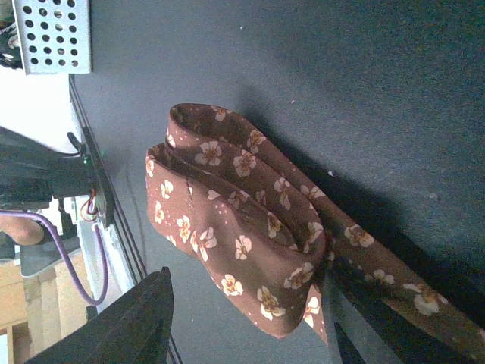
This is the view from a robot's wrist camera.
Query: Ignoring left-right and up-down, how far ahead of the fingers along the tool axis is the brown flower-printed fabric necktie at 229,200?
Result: The brown flower-printed fabric necktie at 229,200 is 0.025 meters ahead.
